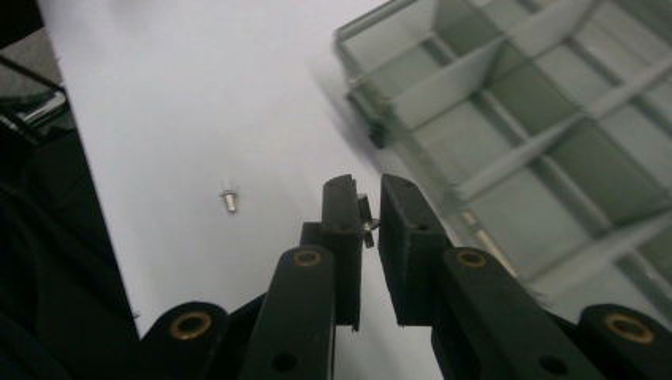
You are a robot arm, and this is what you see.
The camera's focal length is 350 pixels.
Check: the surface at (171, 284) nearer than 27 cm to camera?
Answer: yes
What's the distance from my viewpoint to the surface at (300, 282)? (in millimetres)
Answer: About 66 mm from the camera.
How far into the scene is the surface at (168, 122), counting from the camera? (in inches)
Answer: Approximately 8.5 in.
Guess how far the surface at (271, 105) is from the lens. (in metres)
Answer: Estimated at 0.209 m.
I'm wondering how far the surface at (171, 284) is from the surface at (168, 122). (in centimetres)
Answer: Approximately 10.0 cm.
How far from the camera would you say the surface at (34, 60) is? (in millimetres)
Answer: 1062 mm or so.
